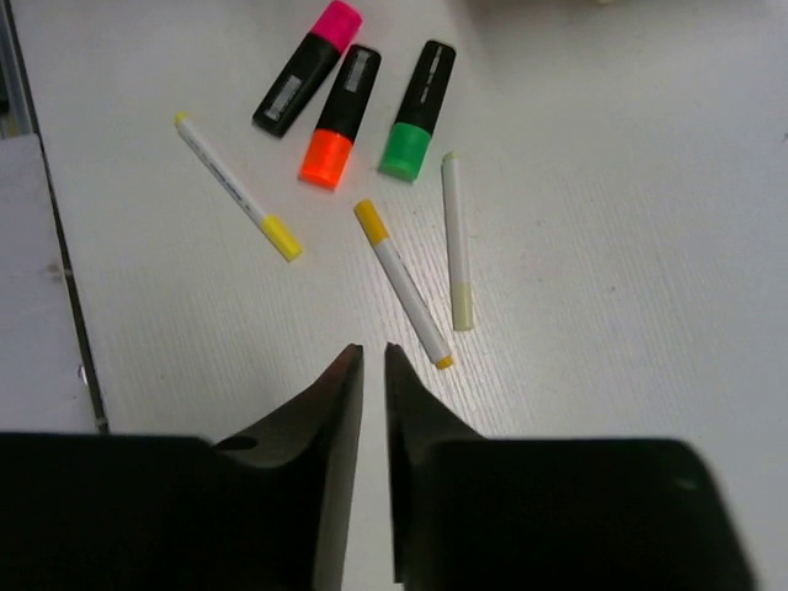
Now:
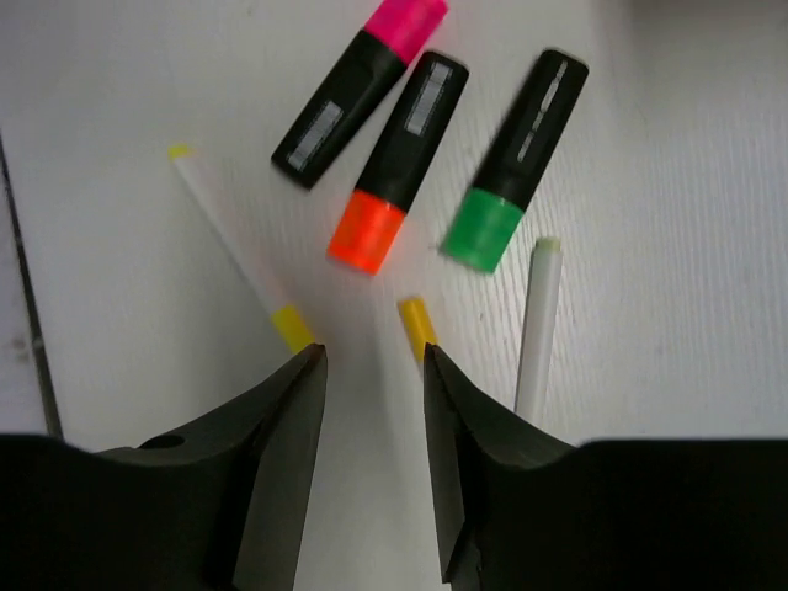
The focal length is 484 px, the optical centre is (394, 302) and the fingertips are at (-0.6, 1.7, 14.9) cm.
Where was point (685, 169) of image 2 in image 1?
[528, 109]
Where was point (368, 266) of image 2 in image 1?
[330, 178]
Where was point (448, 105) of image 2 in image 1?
[371, 74]
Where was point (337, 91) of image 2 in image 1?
[297, 68]
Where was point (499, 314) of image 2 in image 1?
[426, 209]
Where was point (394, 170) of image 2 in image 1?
[341, 114]
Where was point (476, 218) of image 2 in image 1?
[401, 140]
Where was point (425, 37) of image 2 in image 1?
[350, 37]
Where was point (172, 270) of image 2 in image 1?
[181, 200]
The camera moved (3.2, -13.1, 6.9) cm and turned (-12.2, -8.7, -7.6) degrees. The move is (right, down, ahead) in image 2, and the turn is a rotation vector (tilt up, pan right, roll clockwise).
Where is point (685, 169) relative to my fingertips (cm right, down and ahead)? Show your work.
Match in image 1: (528, 109)
Lens distortion: small
Corrected for the turn = (528, 109) rotated by (12.2, 8.7, 7.6) degrees = (671, -12)
Shift in y = -12 - 169 = -181 px
Pixels from centre = -12 - 302 = -314 px
Depth = (focal length * move down - pixels from centre * move ahead) / shift = (484 * (-13.1) - (-314) * 6.9) / (-181) = (-6340.4 - (-2166.6)) / (-181) = -4173.8 / (-181) = 23.1 cm
Right of the camera ≈ 14.1 cm
Down from the camera ≈ -6.4 cm
Offset = (right, down, depth) - fingertips = (14.1, -6.4, 23.1) - (-0.6, 1.7, 14.9) = (14.7, -8.1, 8.2) cm
If I closed now, would that point be between the fingertips? no
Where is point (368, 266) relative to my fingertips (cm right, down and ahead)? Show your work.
Match in image 1: (330, 178)
Lens distortion: small
Corrected for the turn = (330, 178) rotated by (12.2, 8.7, 7.6) degrees = (427, 58)
Shift in y = 58 - 266 = -208 px
Pixels from centre = 58 - 302 = -244 px
Depth = (focal length * move down - pixels from centre * move ahead) / shift = (484 * (-13.1) - (-244) * 6.9) / (-208) = (-6340.4 - (-1683.6)) / (-208) = -4656.8 / (-208) = 22.4 cm
Right of the camera = (x - centre x) * depth / focal length = (368 - 394) * 22.4 / 484 = -1.2 cm
Down from the camera = (y - centre y) * depth / focal length = (266 - 302) * 22.4 / 484 = -1.7 cm
Offset = (right, down, depth) - fingertips = (-1.2, -1.7, 22.4) - (-0.6, 1.7, 14.9) = (-0.6, -3.4, 7.5) cm
If I closed now, would that point be between the fingertips? no
